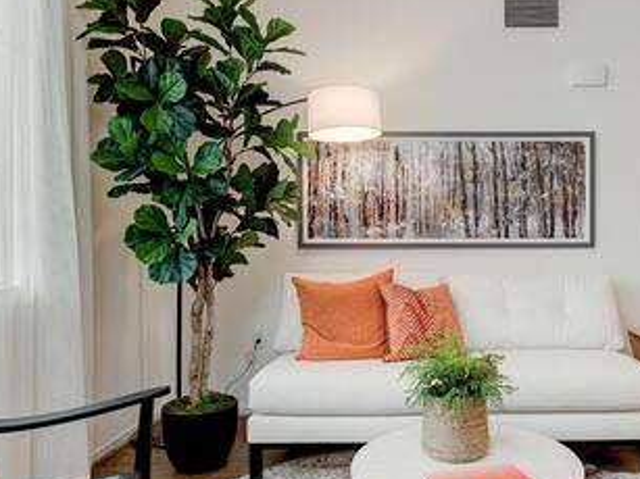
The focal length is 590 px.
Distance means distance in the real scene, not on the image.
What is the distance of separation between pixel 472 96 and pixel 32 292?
2.51 meters

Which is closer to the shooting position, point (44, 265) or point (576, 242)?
point (44, 265)

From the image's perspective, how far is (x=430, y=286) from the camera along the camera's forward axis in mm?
3246

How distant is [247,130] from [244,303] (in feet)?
4.00

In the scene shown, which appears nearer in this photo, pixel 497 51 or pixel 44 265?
pixel 44 265

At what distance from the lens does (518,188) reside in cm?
347

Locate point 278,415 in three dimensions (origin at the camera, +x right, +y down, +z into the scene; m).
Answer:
(-0.16, 0.79, 2.72)

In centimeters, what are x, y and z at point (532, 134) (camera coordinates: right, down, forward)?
(132, -65, 345)

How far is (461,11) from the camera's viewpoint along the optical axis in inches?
139

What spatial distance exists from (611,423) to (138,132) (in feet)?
8.10

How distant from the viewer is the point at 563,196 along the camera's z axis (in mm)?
3417

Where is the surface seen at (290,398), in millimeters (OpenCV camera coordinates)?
(-105, 706, 2683)

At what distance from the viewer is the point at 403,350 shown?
2.86 meters

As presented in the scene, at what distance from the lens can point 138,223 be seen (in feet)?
9.40

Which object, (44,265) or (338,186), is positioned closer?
(44,265)

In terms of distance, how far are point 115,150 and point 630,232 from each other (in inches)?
113

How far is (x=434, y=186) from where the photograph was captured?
3.56 m

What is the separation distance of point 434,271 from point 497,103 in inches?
43.9

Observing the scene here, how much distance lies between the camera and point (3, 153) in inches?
100

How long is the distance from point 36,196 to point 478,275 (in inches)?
86.0

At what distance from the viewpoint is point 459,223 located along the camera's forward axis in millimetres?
3529
